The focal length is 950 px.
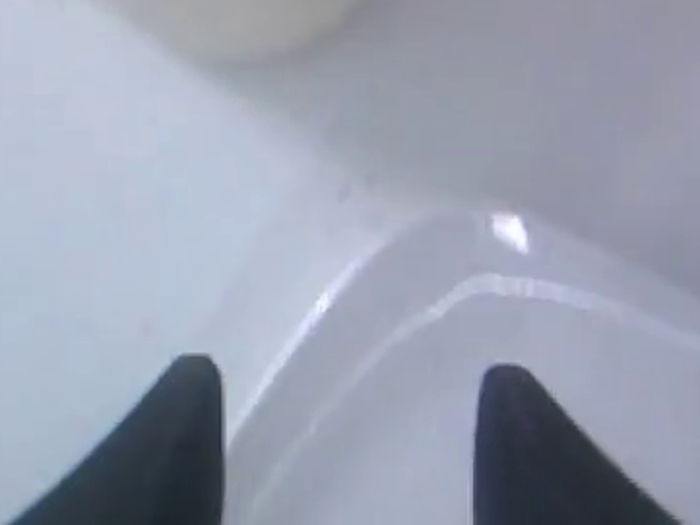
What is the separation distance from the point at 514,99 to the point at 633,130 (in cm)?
4.1

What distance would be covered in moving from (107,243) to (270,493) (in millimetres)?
89

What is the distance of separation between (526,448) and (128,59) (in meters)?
0.24

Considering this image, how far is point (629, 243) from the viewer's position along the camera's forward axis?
0.30 m

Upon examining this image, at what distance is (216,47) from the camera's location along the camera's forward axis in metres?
0.30

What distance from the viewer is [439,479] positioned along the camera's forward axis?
28.4 cm

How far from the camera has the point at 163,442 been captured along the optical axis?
10.1 cm

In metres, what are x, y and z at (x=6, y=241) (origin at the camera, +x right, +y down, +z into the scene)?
(-0.102, -0.007, 0.289)

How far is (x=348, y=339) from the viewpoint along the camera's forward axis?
0.944ft

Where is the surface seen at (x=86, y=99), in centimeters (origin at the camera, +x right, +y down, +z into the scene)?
(-8.3, -5.1, 30.0)

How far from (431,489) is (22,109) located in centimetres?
16.9

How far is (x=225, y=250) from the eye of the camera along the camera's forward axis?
0.29 m

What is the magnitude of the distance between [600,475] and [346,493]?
0.20 m

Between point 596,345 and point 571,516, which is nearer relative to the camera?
point 571,516

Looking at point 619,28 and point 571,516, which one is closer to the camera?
point 571,516

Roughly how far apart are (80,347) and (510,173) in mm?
143

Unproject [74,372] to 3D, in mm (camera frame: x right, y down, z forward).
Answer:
(-80, 32, 283)

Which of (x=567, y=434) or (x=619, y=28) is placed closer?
(x=567, y=434)

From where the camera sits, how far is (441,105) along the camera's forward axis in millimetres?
310

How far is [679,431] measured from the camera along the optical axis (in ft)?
0.96

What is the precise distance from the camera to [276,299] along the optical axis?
29.2 cm
